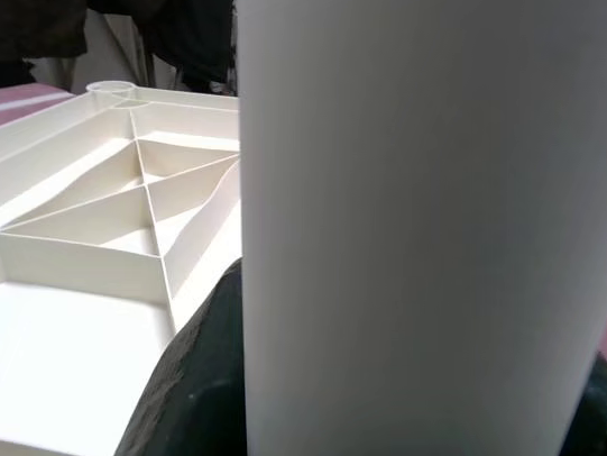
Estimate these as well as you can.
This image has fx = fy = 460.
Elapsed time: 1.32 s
Looking at this photo, what's the depth of the leg at 442,215? Roughly is fine. 0.05 m
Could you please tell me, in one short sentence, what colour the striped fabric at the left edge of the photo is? It is pink with a white stripe.
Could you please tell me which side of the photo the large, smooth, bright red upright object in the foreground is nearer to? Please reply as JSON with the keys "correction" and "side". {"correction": "The large upright object is white or pale grey, not bright red.", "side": "right"}
What's the depth of the spot at 578,167 in this frame? Roughly is fine. 0.04 m
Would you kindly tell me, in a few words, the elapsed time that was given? 1.32 seconds
Find which of the spot at 214,328 and the spot at 374,109 lies farther from the camera. the spot at 214,328
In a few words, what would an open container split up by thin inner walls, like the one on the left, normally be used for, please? Holding and sorting small items.
Let me know the depth of the spot at 353,216. Roughly is fine. 0.05 m
